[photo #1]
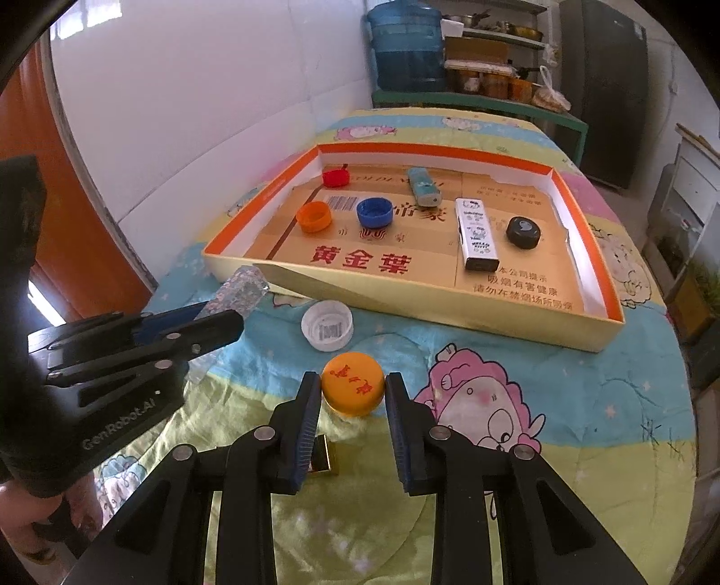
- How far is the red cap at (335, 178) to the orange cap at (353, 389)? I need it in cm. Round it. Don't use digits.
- twenty-four centimetres
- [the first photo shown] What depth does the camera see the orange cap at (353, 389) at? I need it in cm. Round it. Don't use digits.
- twelve centimetres
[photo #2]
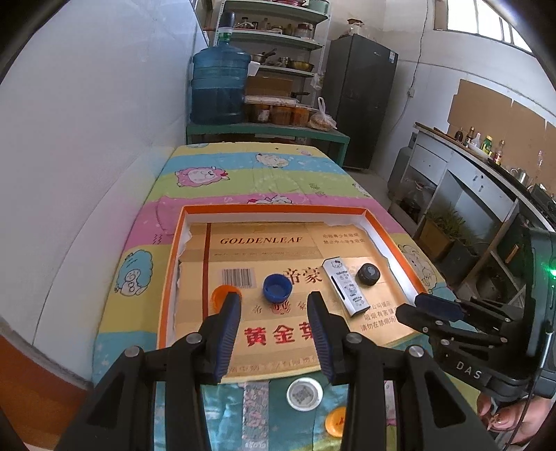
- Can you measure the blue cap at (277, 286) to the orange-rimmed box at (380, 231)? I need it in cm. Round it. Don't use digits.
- twenty centimetres
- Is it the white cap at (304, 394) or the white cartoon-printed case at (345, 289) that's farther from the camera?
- the white cartoon-printed case
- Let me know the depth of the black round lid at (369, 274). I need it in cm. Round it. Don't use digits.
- twenty-five centimetres
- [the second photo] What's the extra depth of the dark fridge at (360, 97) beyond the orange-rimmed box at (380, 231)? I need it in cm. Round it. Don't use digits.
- one hundred twenty-six centimetres
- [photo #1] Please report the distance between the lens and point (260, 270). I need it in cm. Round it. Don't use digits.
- eighteen centimetres
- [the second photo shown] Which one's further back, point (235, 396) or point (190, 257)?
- point (190, 257)
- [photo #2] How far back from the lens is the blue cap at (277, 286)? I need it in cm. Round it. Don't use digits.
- twenty-three centimetres
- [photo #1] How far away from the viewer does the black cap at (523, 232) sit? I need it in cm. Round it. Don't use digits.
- nineteen centimetres
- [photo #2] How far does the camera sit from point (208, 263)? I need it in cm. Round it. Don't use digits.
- twenty-four centimetres
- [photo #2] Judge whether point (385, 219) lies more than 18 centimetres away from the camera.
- yes
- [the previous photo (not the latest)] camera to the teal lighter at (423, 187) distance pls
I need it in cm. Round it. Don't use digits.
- twenty-three centimetres
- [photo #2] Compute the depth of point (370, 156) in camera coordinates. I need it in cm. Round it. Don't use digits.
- two hundred six centimetres
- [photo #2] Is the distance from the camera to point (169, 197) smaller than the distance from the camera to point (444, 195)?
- yes
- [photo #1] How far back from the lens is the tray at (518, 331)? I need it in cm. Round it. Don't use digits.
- fourteen centimetres
